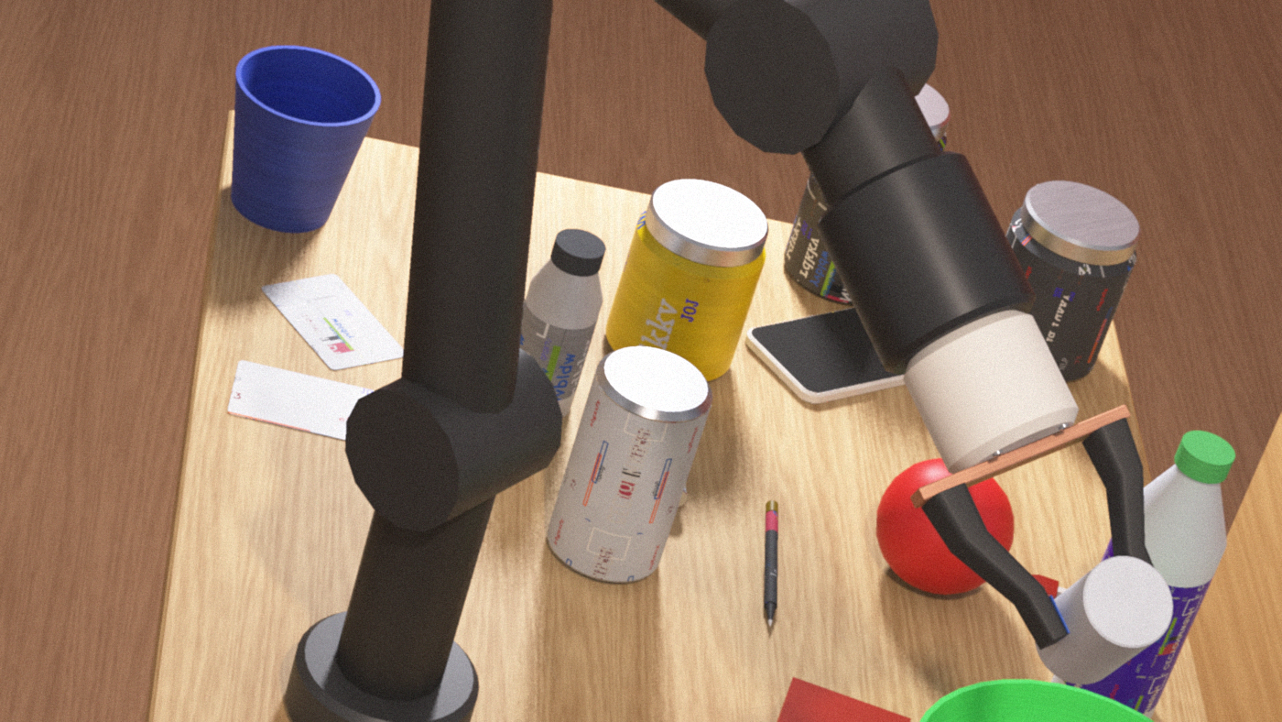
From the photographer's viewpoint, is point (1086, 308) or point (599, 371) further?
point (1086, 308)

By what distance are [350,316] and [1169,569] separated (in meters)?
0.53

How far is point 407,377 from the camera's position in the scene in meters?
1.73

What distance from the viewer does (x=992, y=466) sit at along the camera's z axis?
155.9 centimetres

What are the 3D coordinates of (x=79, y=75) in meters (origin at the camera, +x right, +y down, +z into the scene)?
(-0.552, -0.280, 3.528)

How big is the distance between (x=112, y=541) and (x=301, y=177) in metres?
0.85

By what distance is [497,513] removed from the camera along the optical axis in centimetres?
203.2

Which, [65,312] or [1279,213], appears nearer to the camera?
[65,312]

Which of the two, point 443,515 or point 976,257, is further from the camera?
point 443,515

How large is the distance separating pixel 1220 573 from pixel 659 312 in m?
0.59

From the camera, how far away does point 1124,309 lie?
367.1 centimetres

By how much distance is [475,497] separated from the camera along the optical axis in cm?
173.6

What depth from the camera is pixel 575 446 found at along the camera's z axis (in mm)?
1981

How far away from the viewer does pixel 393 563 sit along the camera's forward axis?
1778 mm

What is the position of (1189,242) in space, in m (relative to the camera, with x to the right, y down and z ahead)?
(0.583, -0.126, 3.817)

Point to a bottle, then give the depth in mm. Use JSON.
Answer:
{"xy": [564, 311], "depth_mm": 2073}

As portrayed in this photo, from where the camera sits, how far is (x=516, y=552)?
2.01 m

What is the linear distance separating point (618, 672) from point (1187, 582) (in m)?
0.31
